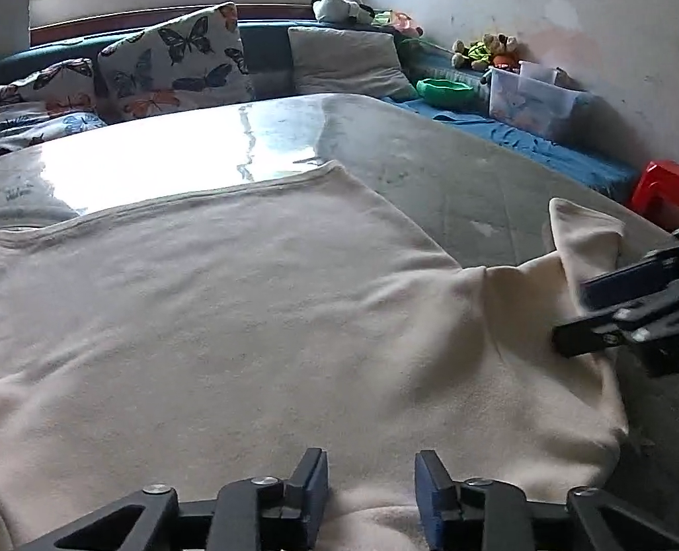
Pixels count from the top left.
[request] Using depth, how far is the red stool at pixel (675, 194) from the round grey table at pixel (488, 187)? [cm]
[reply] 138.3 centimetres
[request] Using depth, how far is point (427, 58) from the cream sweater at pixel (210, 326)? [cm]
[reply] 250.6 centimetres
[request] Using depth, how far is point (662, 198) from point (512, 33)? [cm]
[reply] 114.2 centimetres
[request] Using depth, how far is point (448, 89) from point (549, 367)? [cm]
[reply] 206.7 centimetres
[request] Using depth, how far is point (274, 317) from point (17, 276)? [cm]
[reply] 16.6 centimetres
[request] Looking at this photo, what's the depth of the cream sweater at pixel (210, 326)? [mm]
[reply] 220 millimetres
